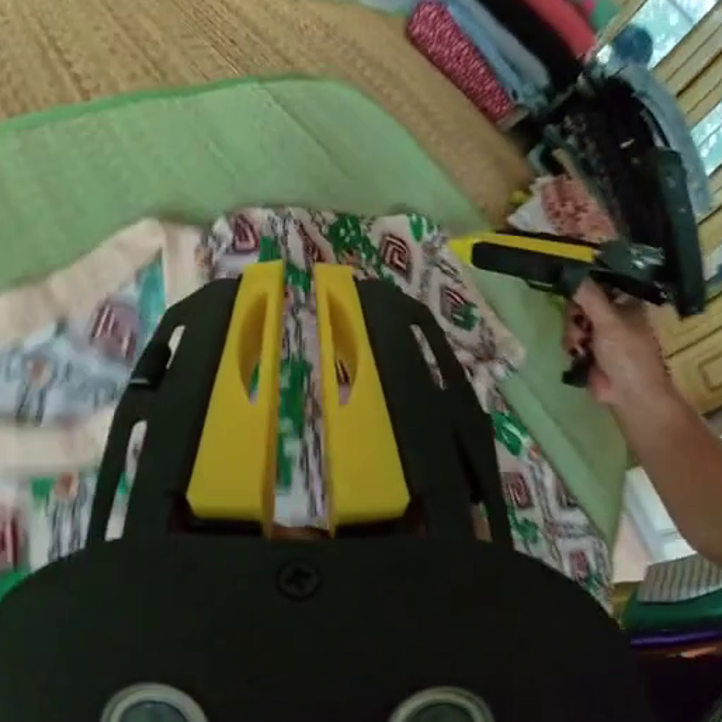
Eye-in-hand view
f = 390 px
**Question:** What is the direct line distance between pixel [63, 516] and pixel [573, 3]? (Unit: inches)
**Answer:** ~55.0 in

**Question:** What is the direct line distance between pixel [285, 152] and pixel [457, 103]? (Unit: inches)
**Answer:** ~26.5 in

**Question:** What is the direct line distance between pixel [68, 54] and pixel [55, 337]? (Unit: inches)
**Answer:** ~14.0 in

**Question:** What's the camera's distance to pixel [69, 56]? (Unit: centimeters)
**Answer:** ~27.4 cm

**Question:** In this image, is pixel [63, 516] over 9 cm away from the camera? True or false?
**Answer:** true

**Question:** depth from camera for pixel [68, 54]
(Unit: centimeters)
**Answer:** ~27.3 cm

